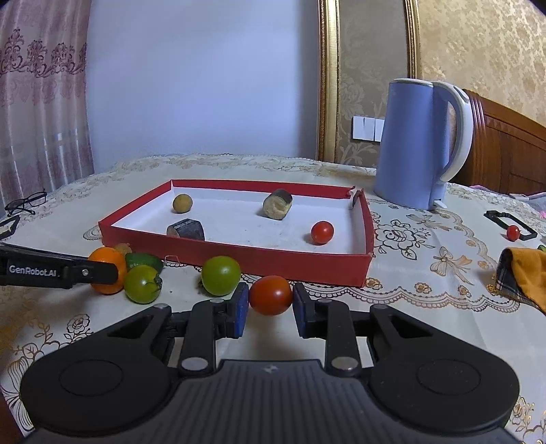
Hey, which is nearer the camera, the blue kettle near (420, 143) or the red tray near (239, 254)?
The red tray.
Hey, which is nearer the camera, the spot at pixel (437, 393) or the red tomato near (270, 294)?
The spot at pixel (437, 393).
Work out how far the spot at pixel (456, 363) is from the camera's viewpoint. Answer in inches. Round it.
2 inches.
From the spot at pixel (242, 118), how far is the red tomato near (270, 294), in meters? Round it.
1.03 meters.
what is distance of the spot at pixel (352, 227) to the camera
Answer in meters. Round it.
0.33 meters.
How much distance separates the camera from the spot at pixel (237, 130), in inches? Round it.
41 inches.
